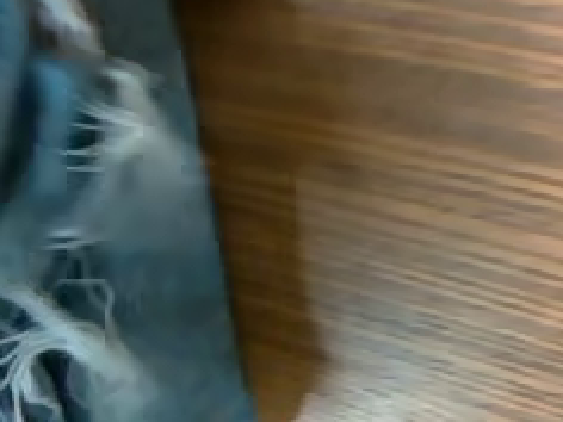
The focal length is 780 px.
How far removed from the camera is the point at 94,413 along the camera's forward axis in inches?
6.45

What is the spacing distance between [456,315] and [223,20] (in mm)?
76

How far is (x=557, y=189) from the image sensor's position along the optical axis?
132 mm

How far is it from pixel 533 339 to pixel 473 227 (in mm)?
24

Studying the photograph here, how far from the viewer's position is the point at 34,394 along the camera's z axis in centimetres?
16.4

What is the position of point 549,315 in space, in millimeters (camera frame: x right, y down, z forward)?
(50, 20, 138)

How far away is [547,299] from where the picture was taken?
0.138 m

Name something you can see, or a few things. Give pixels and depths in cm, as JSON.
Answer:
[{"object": "frayed hem", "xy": [46, 356], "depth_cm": 16.2}]

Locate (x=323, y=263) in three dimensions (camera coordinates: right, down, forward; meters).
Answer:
(0.009, 0.011, 0.164)

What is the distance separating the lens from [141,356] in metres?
0.164

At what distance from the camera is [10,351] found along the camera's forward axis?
0.162 metres

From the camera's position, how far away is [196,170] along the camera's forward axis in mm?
162

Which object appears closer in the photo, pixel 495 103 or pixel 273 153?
pixel 495 103

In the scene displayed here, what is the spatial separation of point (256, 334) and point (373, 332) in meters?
0.030

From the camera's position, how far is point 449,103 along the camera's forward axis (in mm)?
140

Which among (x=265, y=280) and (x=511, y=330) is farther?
(x=265, y=280)

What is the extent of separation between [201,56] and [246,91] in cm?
1.3

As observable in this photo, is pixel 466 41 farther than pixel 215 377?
No
